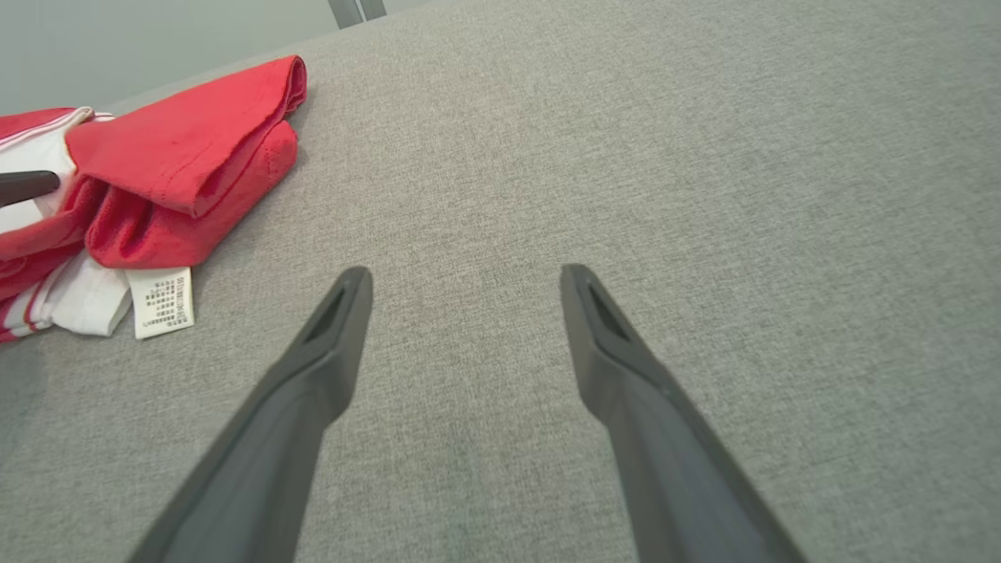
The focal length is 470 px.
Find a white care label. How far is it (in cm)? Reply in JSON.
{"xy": [162, 288], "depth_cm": 20.4}
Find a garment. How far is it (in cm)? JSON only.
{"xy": [169, 168], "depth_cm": 19.9}
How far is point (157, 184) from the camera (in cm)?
19.0
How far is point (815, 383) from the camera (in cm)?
13.8
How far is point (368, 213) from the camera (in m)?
0.22
